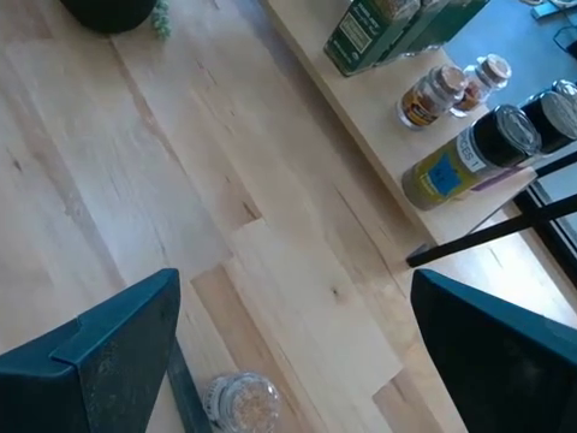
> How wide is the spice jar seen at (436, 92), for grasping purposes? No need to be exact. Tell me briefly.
Something like 40 mm.
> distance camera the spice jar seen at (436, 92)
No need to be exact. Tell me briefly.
Approximately 360 mm.
